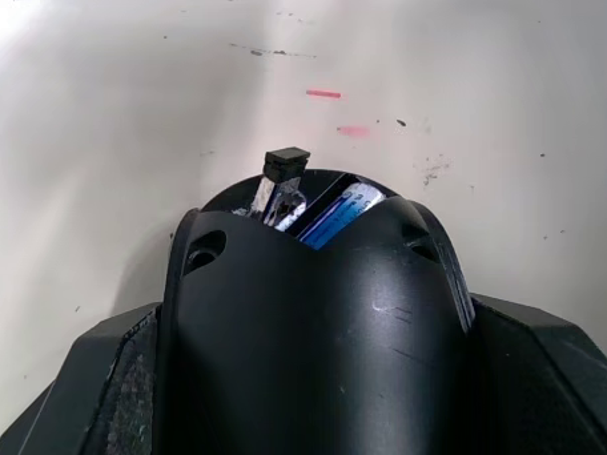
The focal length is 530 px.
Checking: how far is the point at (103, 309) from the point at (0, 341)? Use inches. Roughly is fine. 1
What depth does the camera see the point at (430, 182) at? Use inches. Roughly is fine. 6
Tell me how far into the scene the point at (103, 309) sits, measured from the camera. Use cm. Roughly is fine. 12
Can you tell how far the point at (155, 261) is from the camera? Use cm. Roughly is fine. 13
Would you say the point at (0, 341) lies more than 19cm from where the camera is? No
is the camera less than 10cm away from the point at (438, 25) No
